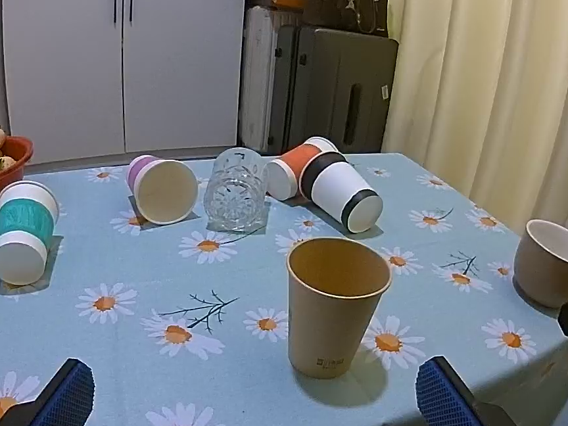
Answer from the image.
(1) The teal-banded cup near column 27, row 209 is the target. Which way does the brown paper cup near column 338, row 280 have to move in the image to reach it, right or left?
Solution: left
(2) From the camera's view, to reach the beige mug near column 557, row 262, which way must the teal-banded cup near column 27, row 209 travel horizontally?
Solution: right
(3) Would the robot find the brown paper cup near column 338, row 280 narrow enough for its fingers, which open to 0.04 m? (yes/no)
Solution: no
